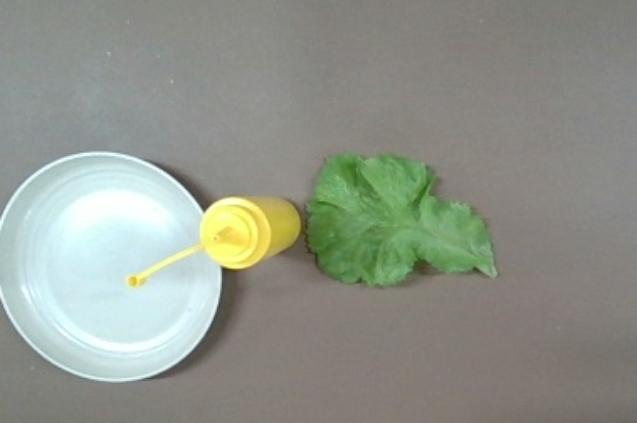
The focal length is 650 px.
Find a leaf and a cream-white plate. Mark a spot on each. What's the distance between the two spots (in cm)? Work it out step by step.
Leaf: pixel (377, 220), depth ≈ 55.6 cm
Cream-white plate: pixel (100, 214), depth ≈ 56.6 cm
Difference across the image ≈ 24.3 cm
Depth difference = 56.6 - 55.6 = 1.0 cm
Distance = √(difference across the image² + depth difference²) = √(24.3² + 1.0²) = 24.3 cm
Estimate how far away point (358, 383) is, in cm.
58.8
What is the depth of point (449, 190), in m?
0.56
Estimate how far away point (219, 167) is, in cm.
56.2
